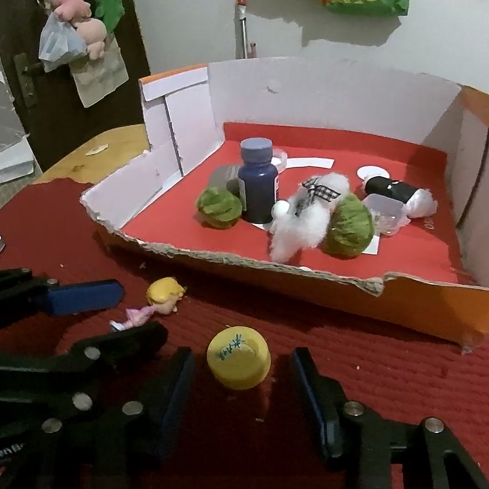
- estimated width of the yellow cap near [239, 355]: 28 mm
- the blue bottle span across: 27 mm
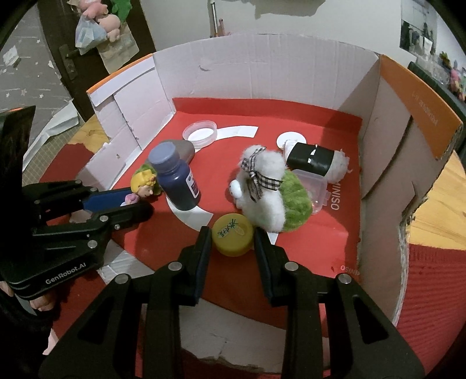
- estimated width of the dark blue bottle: 25 mm
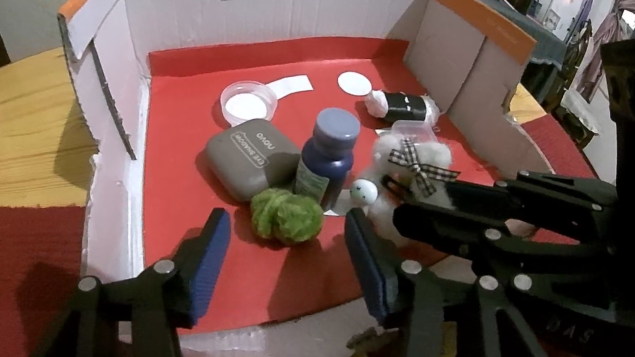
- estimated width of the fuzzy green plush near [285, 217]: 23 mm
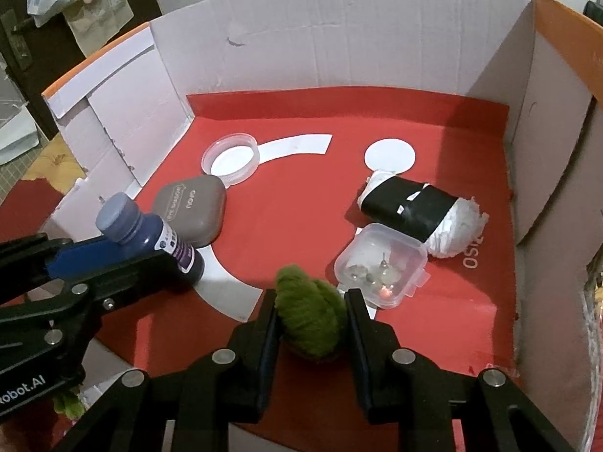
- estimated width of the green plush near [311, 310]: 23 mm
